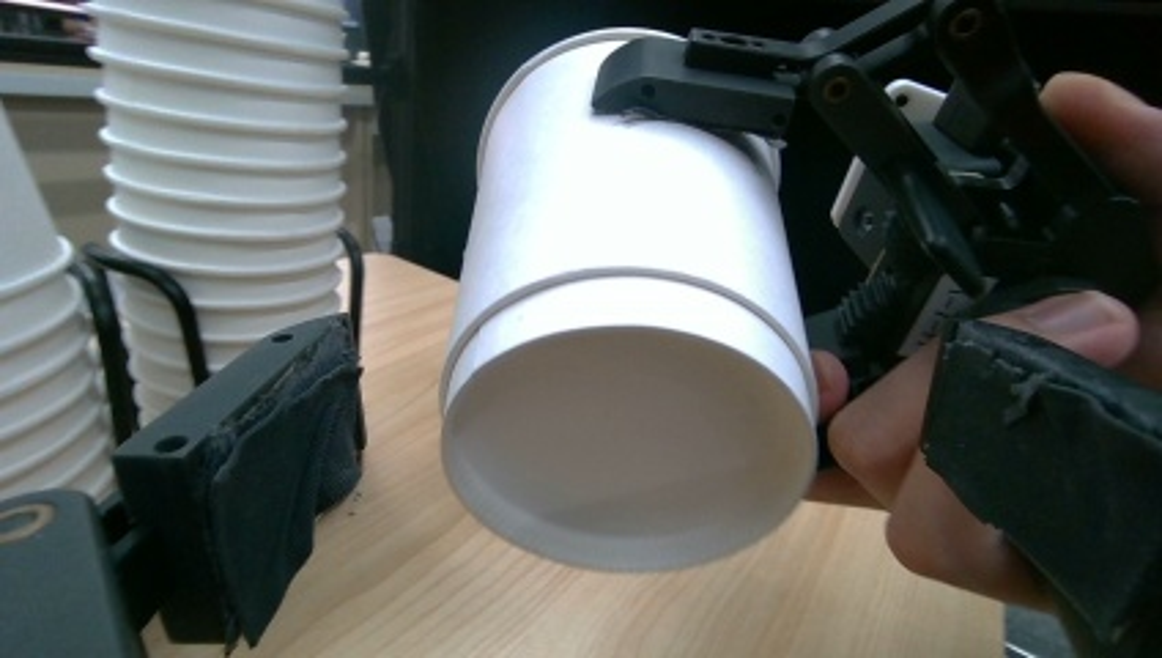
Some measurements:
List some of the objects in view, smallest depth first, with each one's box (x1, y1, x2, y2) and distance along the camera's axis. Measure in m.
1. stack of white cups: [0, 104, 115, 499], 0.187 m
2. black wire cup holder: [69, 228, 364, 444], 0.204 m
3. stack of white cups: [88, 0, 348, 422], 0.210 m

